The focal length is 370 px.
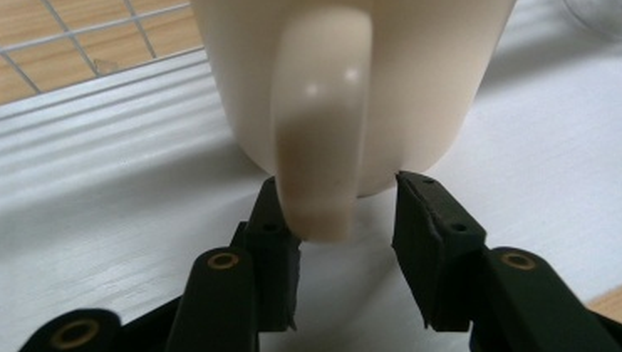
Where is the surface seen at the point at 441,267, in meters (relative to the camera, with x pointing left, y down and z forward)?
(-0.025, 0.017, 0.069)

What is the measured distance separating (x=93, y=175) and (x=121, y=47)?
8.7cm

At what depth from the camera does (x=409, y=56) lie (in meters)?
0.08

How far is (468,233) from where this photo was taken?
0.220ft

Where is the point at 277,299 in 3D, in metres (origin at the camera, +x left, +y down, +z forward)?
(0.007, 0.025, 0.072)

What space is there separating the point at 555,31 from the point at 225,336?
0.609 feet

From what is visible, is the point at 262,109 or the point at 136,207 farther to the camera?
the point at 136,207

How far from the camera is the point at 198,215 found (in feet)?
0.40

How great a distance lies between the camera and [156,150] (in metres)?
0.14

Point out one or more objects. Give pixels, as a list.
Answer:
- cream mug (351, 72)

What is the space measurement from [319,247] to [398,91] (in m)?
0.06

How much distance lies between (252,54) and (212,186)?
0.200 feet

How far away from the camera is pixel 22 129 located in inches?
5.65

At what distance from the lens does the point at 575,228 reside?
11.6cm

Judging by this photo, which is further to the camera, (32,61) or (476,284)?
(32,61)

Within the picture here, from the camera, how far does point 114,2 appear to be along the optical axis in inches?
8.19

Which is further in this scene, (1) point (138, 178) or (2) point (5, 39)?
(2) point (5, 39)

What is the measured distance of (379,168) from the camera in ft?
0.33
